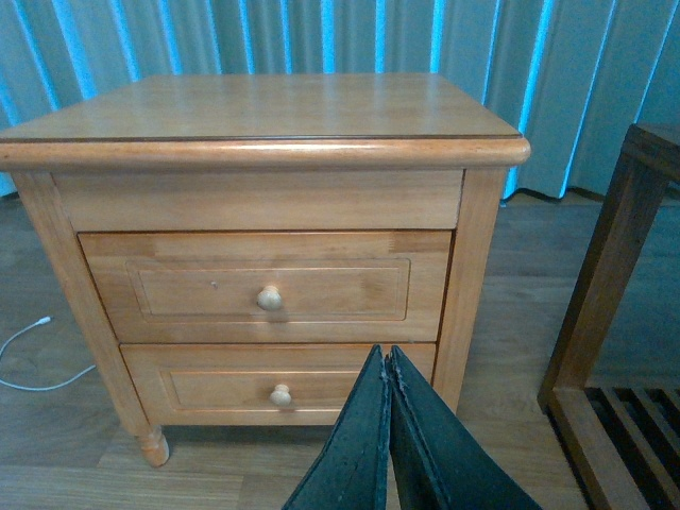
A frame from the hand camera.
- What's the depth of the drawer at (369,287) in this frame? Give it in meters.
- 0.45 m.
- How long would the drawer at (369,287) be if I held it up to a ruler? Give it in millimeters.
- 373 mm.
